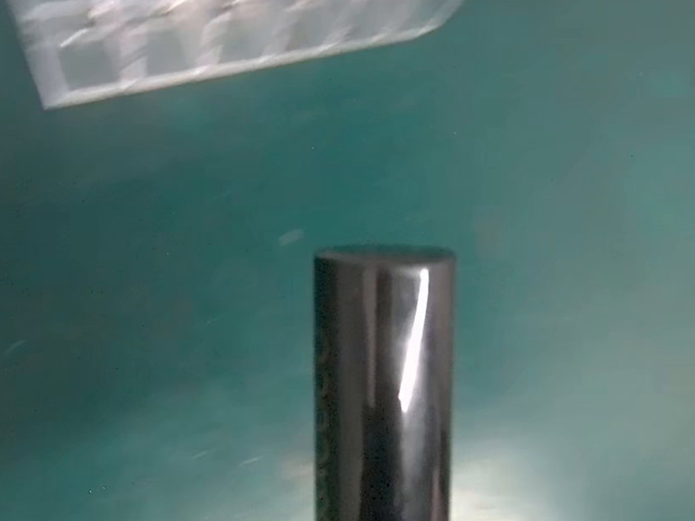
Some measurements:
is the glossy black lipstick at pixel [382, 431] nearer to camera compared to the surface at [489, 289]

yes

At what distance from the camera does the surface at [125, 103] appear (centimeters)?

That's 19.2cm.

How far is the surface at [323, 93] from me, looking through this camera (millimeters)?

I'd say 219mm.

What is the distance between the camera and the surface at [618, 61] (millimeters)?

Roughly 282mm.

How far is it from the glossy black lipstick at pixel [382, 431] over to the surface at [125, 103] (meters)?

My estimate is 0.157m.

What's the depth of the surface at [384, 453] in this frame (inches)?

The surface at [384, 453] sits about 2.9in away.

